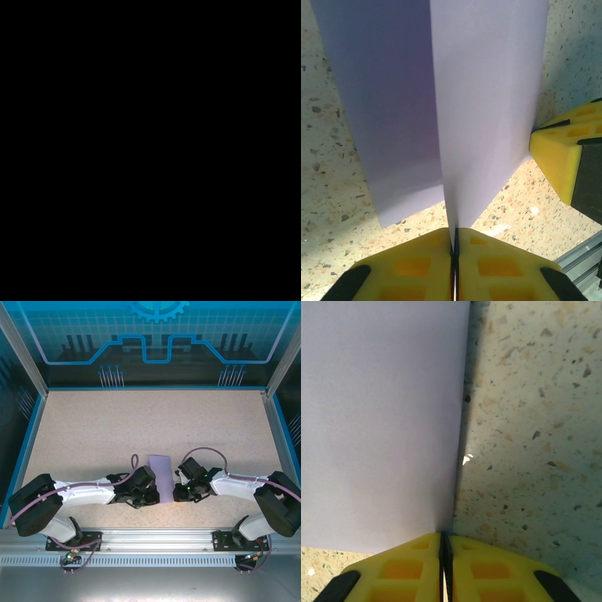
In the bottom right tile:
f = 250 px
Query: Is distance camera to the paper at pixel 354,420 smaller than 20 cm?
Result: Yep
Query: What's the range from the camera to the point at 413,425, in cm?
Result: About 7.8 cm.
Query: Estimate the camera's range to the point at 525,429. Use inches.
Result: I'd estimate 2.7 in.
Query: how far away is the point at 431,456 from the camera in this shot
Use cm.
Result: Maybe 8.0 cm.
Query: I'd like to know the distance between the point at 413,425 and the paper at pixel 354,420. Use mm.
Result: The distance is about 23 mm.
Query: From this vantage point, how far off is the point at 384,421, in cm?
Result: It's roughly 8.1 cm from the lens.
